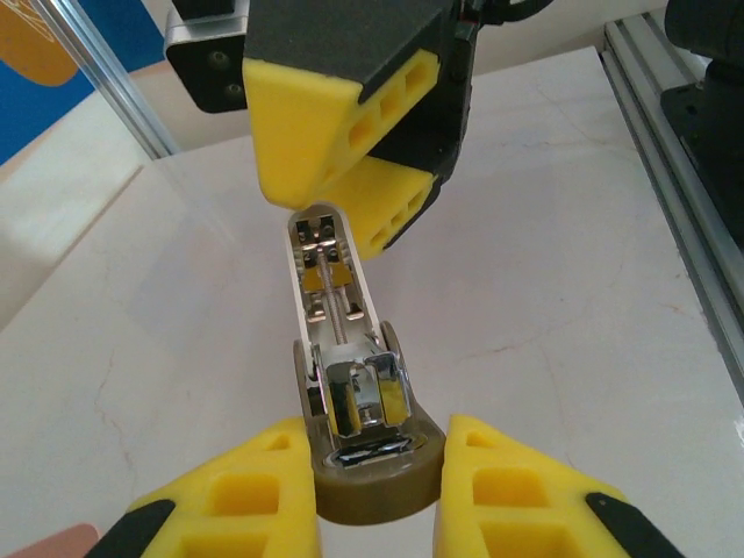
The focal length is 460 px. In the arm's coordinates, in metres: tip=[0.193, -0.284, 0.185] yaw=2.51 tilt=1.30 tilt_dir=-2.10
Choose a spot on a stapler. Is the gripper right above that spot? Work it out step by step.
Stapler: pixel (363, 390)
Where the gripper would land: (380, 448)
Error right in the picture: about 0.002 m
Error up in the picture: about 0.006 m
Picture right, in the arm's axes = (cos(yaw), sin(yaw)) = (cos(2.51), sin(2.51)) = (-0.807, 0.590)
Picture up, in the arm's axes = (-sin(yaw), cos(yaw)) = (-0.590, -0.807)
Move = error right * picture right + error up * picture up = 0.002 * (-0.807, 0.590) + 0.006 * (-0.590, -0.807) = (-0.005, -0.004) m
Target = tip + move = (0.193, -0.284) + (-0.005, -0.004) = (0.188, -0.288) m
Length of the move = sqrt((-0.005)^2 + (-0.004)^2) = 0.006 m
Lined up (within 0.02 m)? 0.006 < 0.02, so yes
